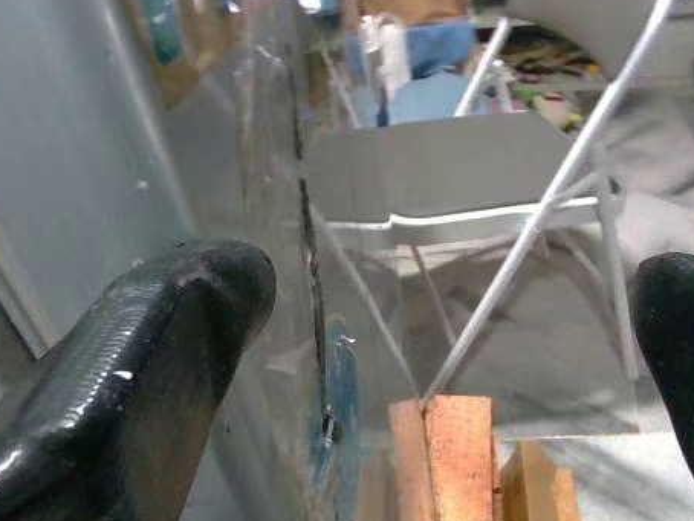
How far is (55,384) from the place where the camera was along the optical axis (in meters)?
0.064

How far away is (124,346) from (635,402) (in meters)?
1.120

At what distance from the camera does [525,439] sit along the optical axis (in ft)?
3.323

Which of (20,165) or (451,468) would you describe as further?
(451,468)

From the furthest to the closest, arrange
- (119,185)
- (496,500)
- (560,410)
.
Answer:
(560,410) → (496,500) → (119,185)

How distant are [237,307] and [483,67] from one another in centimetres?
112.7

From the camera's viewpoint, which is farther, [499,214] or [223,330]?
[499,214]

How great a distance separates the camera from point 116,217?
10.1 cm

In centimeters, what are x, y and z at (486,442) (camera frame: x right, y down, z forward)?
(18.4, 23.9, 81.4)

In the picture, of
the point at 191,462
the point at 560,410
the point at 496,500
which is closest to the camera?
the point at 191,462

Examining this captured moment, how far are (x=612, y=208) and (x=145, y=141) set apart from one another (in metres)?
0.871

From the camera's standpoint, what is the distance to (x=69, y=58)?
9.2 cm

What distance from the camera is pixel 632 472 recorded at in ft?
3.068

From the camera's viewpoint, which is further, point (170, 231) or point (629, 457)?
point (629, 457)

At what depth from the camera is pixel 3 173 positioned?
89mm

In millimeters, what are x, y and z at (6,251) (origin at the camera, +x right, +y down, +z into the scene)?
(-47, -1, 91)

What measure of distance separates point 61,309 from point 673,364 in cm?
9.0

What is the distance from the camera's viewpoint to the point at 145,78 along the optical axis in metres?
0.101

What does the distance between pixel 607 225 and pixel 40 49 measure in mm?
894

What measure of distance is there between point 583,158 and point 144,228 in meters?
0.800

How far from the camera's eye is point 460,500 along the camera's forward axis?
75.8cm

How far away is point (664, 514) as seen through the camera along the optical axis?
0.876 metres

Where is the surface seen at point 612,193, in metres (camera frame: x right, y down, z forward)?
(0.400, -0.101, 0.904)
